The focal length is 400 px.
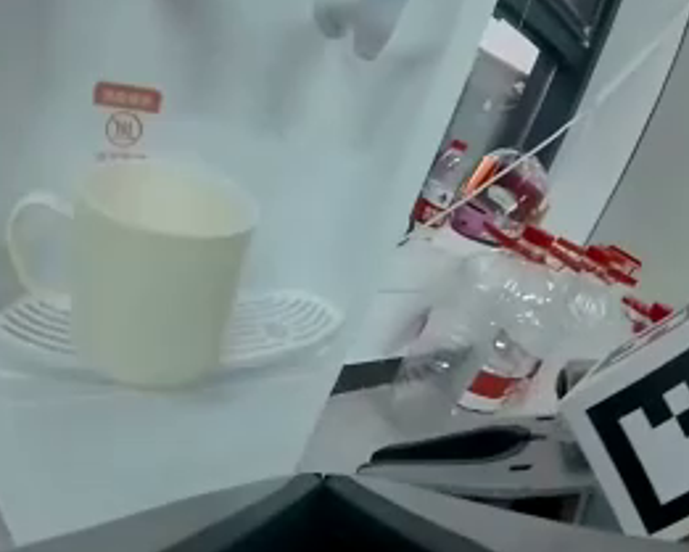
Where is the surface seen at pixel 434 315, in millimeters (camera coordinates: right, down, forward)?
(205, 90, 896)

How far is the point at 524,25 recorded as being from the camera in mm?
990

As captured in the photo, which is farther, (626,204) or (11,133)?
(626,204)

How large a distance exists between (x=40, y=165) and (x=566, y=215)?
1.360 meters

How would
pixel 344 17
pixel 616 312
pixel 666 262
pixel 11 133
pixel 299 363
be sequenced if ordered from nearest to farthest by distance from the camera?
pixel 11 133, pixel 344 17, pixel 299 363, pixel 616 312, pixel 666 262

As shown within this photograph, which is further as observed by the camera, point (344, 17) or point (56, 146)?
point (344, 17)

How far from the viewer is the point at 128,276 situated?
146mm

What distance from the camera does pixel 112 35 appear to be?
0.161 meters

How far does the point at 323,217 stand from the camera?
28.6 cm

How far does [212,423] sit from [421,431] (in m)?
0.679

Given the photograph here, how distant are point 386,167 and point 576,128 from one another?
1195 millimetres

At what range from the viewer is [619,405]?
4.56 inches

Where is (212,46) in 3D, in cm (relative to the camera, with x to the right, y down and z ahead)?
(-6.9, -12.4, 19.0)

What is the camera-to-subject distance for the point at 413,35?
0.235m

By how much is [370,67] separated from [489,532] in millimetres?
254

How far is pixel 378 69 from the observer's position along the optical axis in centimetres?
24.5

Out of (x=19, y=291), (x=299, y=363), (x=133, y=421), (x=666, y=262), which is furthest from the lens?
(x=666, y=262)

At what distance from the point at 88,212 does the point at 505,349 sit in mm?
787

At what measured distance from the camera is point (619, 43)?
3.498 ft

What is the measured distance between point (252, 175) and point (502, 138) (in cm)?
126.5

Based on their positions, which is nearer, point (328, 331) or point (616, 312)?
point (328, 331)

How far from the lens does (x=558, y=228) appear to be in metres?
1.223

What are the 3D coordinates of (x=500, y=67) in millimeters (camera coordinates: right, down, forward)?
(485, -644, 1118)
